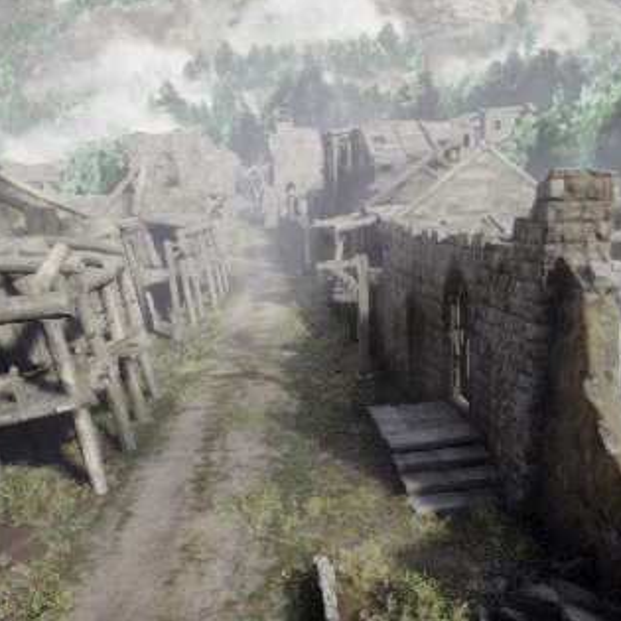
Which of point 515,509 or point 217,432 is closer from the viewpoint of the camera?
point 515,509

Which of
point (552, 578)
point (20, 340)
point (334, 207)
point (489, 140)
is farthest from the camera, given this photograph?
point (489, 140)

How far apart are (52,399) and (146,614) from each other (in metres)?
6.51

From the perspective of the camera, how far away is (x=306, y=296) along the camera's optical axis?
43444 millimetres

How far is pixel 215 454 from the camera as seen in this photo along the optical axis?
1684 centimetres

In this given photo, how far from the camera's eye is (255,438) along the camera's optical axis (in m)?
17.7

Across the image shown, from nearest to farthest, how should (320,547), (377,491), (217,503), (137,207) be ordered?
(320,547)
(217,503)
(377,491)
(137,207)

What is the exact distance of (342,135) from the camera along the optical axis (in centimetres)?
5645

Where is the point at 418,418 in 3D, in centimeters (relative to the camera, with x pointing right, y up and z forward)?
(302, -305, 1722)

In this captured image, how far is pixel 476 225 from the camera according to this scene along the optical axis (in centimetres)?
3030

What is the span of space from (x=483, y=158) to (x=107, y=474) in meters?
22.7

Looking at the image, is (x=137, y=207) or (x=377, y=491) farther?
(x=137, y=207)

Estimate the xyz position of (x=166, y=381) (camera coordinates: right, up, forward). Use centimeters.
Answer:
(-544, -279, 2398)

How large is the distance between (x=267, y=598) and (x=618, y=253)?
91.8ft

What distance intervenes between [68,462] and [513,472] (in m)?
11.9

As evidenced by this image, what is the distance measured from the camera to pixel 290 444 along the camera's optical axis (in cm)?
1724

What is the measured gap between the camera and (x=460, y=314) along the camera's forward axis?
58.0 feet

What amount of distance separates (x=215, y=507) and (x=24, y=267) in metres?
8.18

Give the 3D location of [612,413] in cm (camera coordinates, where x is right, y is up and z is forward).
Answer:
(515, -176, 1048)

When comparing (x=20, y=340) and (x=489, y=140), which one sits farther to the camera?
(x=489, y=140)

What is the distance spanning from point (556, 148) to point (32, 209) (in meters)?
31.5

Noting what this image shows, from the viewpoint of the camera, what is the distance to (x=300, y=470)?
15.7m

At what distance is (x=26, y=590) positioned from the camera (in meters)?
11.6
